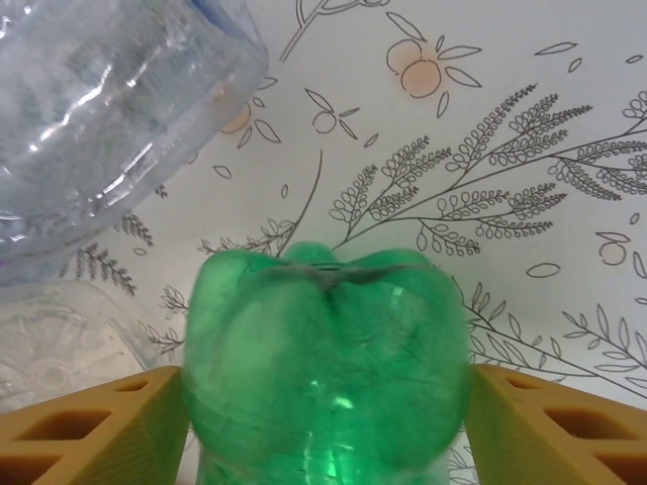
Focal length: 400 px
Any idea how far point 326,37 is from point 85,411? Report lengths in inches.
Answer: 4.3 inches
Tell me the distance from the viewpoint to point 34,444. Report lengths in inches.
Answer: 2.4 inches
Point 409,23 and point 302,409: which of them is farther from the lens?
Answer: point 409,23
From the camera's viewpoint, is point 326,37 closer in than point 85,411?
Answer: no
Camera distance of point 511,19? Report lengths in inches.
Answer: 4.0 inches
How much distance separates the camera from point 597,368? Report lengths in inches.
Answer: 4.1 inches
